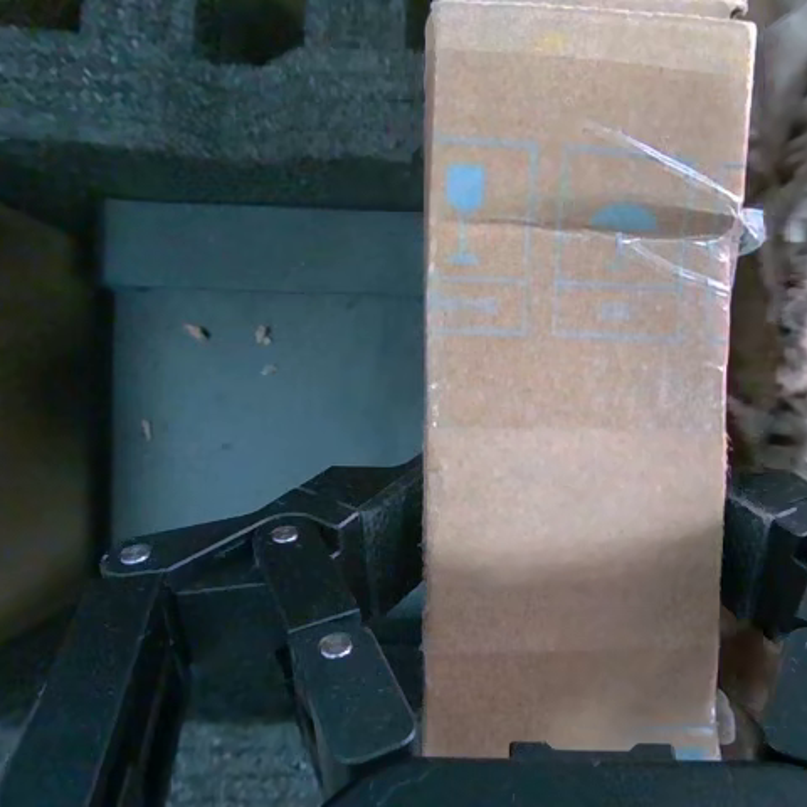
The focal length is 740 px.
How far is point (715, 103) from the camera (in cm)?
11.8
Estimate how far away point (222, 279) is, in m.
0.348
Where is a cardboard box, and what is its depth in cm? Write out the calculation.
Location: (589, 96)
Endpoints: (428, 374), (724, 381)
Apparent size = sqrt((724 - 428)^2 + (381 - 374)^2) = 296 px
Actual size: about 5.0 cm
Depth = focal length * actual size / apparent size = 740 * 5.0 / 296 = 12.5 cm
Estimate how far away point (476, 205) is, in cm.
11.8
